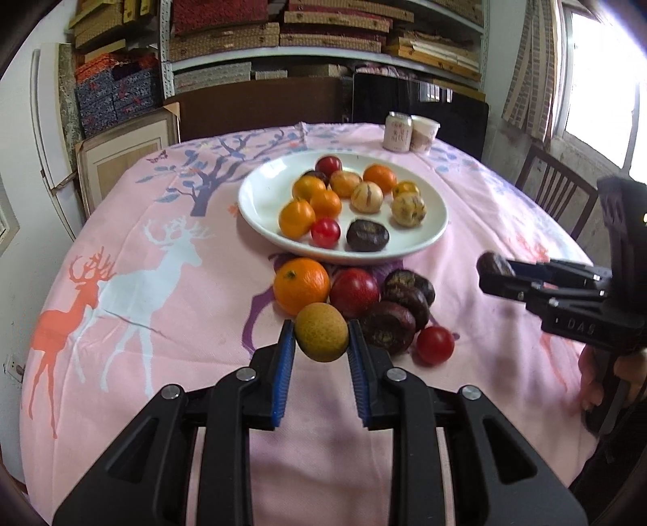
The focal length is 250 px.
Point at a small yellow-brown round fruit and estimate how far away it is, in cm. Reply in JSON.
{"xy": [321, 331], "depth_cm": 10.8}
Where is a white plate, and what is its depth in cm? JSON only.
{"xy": [263, 198], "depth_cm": 30.5}
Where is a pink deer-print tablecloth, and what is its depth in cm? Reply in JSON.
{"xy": [133, 283], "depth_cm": 20.3}
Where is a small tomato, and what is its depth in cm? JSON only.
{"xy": [434, 344], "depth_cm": 15.5}
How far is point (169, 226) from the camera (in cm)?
27.3
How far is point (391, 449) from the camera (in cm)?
12.2
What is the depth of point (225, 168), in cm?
40.5
